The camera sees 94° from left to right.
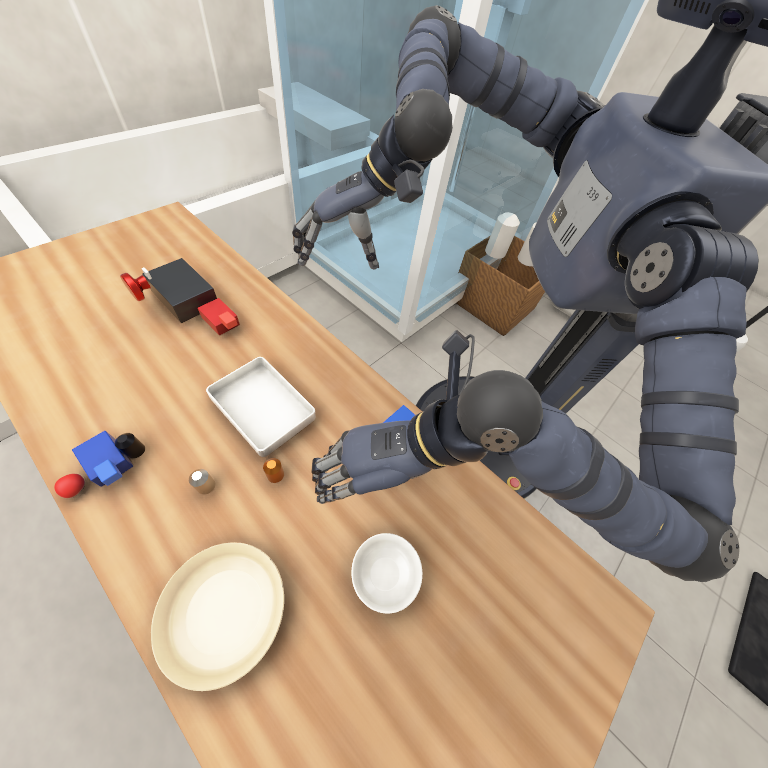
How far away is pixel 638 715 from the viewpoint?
1.109 metres

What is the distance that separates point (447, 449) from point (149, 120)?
2.693 m

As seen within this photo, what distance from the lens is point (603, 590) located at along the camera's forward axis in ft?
1.788

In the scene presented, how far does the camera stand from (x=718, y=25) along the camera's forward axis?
407mm

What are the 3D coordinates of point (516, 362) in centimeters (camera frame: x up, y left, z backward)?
(11.5, -71.0, -189.8)

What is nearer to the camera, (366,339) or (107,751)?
(107,751)

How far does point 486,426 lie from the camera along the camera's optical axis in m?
0.289

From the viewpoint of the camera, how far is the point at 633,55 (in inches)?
91.13

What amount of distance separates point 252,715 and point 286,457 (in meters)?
0.329

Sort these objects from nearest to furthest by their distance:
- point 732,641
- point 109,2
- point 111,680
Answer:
point 111,680 → point 732,641 → point 109,2

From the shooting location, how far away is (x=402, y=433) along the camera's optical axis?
37.0 centimetres

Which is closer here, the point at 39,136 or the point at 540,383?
the point at 540,383

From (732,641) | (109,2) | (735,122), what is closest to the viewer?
(735,122)

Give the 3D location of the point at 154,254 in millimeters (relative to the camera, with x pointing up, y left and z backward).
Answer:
(318, 563, -869)

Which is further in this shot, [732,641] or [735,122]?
[732,641]

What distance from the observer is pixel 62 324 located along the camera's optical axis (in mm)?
721

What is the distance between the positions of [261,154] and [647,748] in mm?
3295

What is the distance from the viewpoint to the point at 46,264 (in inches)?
31.93

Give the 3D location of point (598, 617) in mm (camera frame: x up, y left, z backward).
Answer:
(-345, -317, -523)

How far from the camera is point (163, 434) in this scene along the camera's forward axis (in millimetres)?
612

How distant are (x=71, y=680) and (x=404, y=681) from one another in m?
1.134

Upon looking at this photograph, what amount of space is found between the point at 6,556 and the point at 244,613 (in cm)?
124.2

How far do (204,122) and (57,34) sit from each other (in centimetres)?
61.5
